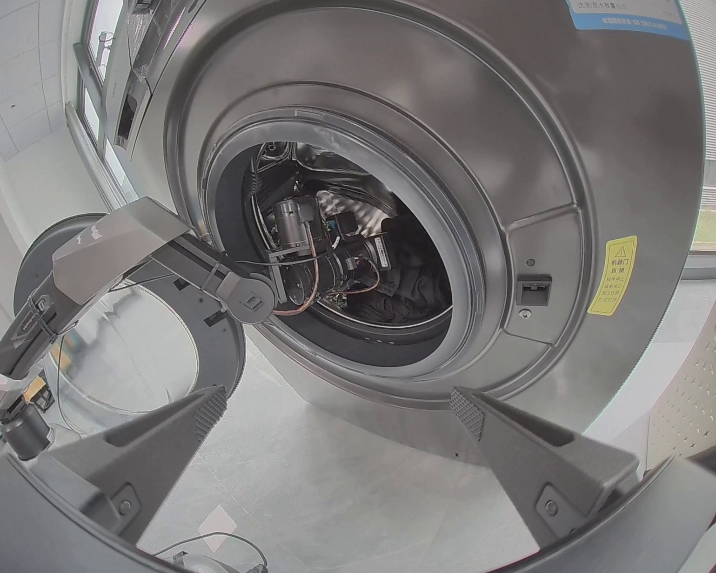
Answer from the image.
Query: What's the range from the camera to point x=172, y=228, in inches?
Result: Its depth is about 7.7 in.
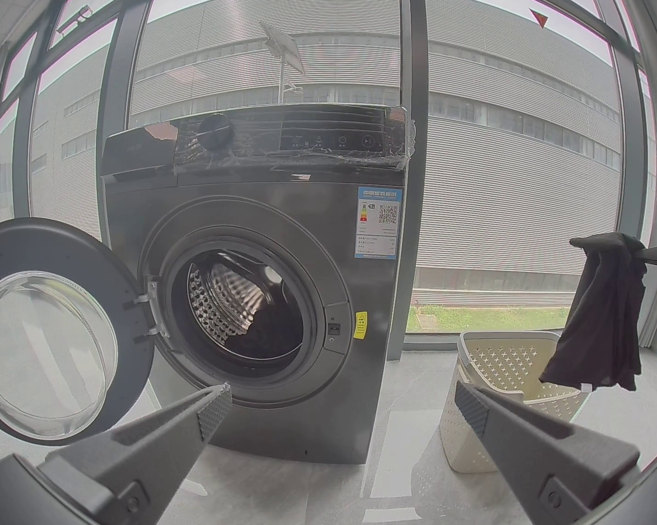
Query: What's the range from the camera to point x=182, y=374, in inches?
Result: Its depth is about 19.3 in.
